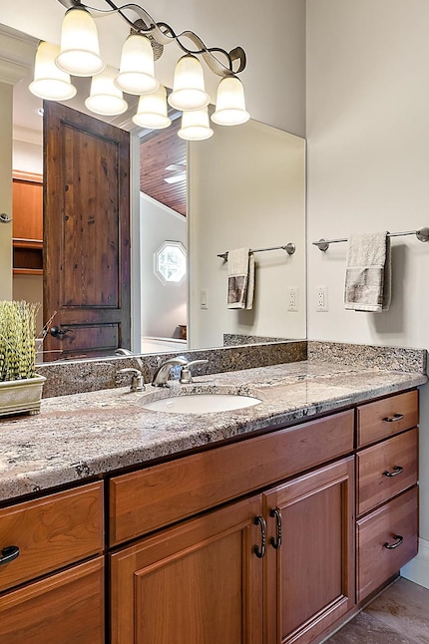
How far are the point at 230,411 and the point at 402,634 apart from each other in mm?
1072

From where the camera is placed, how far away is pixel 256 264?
220 centimetres

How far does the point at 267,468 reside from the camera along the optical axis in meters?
1.24

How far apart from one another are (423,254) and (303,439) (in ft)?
3.20

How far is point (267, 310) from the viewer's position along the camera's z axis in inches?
87.4

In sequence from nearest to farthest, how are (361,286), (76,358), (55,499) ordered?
(55,499)
(76,358)
(361,286)

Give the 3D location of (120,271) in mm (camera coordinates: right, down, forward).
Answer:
(-329, -175, 1641)

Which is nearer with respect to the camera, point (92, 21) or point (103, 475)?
point (103, 475)

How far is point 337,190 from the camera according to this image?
86.2 inches

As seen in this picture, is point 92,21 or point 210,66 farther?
point 210,66

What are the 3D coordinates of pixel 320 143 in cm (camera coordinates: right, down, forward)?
(49, -83, 225)

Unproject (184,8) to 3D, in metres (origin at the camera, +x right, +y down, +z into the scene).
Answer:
(-0.12, -1.17, 1.79)

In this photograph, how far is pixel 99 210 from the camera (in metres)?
1.58

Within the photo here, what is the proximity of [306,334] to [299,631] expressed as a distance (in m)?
1.26

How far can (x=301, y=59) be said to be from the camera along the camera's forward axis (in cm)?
228

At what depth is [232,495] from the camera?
1157mm

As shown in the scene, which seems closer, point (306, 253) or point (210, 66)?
point (210, 66)

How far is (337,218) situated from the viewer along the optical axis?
2189 millimetres

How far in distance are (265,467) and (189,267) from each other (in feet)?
3.09

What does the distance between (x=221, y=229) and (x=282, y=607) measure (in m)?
1.41

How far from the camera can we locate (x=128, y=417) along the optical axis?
120 cm

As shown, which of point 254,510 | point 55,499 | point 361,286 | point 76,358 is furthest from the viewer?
point 361,286

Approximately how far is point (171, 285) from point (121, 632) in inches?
46.6
